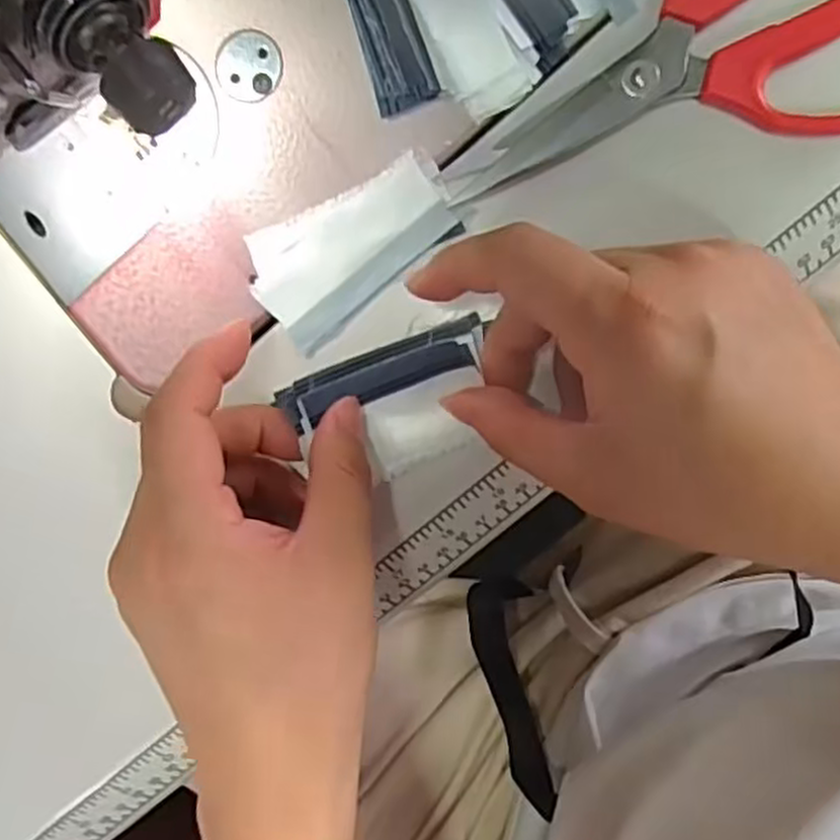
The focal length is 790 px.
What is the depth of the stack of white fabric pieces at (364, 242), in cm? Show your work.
Edges: (253, 298), (449, 196)
Actual size ≈ 8.0 cm
Size in the image = √((449 - 253)² + (298 - 196)²) = 221 px
Depth = focal length × actual size / size in the image = 790 × 8.0 / 221 = 28.6 cm
